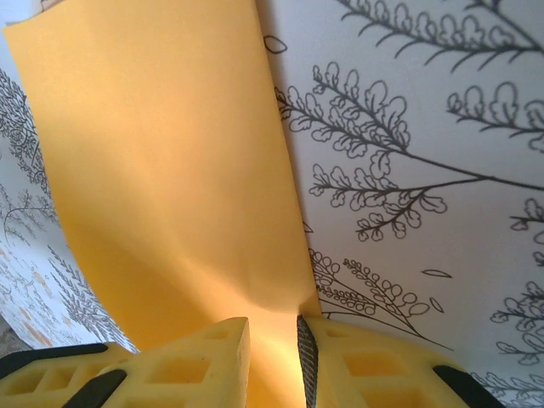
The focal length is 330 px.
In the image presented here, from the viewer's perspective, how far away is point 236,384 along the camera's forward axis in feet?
0.214

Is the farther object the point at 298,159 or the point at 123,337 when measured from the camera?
the point at 123,337

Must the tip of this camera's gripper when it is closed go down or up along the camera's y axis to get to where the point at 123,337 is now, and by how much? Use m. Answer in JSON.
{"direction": "down", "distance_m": 0.044}

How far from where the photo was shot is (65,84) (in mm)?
97

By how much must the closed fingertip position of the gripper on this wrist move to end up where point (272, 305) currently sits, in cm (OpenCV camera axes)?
(-0.2, -0.7, 0.1)

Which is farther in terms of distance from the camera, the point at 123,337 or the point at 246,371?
the point at 123,337

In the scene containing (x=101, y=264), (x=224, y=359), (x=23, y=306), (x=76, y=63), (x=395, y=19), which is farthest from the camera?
(x=23, y=306)

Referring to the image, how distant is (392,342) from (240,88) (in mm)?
62

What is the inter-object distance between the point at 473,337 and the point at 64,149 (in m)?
0.131

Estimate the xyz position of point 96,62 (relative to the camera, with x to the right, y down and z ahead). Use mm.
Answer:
(-46, -36, 84)

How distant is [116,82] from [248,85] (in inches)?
1.63

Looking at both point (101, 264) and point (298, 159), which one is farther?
point (101, 264)

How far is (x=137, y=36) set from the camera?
73mm

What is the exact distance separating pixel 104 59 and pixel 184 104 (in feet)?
0.089

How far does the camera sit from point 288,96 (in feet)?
0.199

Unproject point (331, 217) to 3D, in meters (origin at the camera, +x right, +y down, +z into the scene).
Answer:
(0.012, 0.003, 0.069)

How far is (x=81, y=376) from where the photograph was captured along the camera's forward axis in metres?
0.116

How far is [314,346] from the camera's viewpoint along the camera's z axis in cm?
7.4

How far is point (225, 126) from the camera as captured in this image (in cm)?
7.2

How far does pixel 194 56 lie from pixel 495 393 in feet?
0.308

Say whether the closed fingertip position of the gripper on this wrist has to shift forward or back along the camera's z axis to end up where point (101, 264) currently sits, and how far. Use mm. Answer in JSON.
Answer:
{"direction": "forward", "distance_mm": 46}

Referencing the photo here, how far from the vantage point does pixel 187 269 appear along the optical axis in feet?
0.356

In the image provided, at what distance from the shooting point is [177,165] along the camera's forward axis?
0.284 ft

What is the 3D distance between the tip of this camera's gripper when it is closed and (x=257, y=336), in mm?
15

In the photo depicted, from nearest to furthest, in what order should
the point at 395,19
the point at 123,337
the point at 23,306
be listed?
the point at 395,19
the point at 123,337
the point at 23,306

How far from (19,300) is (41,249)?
18.9 cm

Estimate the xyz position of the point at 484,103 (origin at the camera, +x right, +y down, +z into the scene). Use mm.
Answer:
(29, -14, 45)
